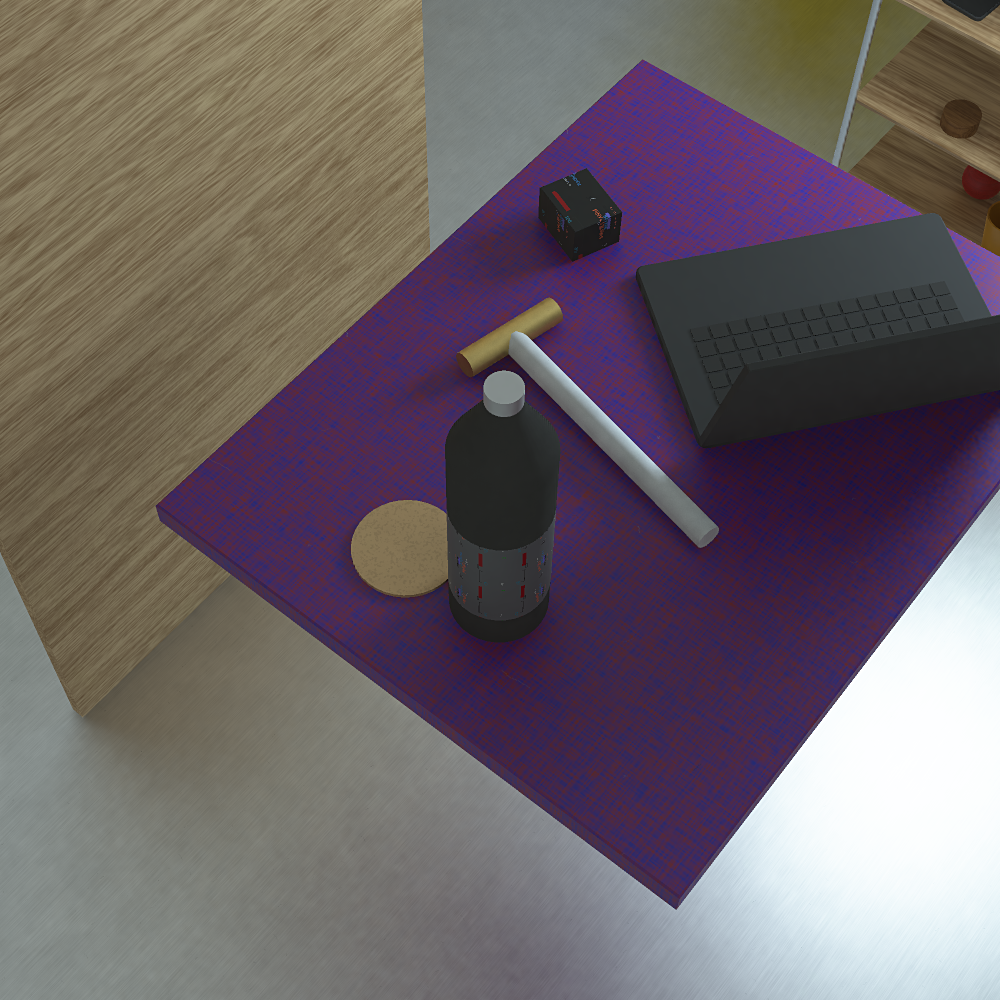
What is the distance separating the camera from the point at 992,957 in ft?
7.20

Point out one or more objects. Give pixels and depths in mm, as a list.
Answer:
- bottle [501,512]: 1273 mm
- hammer [584,412]: 1553 mm

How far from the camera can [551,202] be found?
1.67m

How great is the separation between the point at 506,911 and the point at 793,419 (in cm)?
95.8

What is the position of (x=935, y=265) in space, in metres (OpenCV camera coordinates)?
(0.433, -0.233, 1.670)

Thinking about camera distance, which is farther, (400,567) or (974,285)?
(974,285)

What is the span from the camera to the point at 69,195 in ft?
5.62

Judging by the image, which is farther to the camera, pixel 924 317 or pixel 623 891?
pixel 623 891

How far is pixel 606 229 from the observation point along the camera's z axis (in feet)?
5.47

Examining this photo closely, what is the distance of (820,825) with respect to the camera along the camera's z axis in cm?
229.0

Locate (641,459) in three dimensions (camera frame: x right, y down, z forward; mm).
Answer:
(128, -37, 1524)

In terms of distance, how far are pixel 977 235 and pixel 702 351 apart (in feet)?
4.70

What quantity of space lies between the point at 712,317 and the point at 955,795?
995 mm

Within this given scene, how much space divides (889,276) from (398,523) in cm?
55.6

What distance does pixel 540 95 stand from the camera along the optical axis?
303.5cm

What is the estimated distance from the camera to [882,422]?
158.1 centimetres

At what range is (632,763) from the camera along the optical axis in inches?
54.78

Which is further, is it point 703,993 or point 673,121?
point 703,993
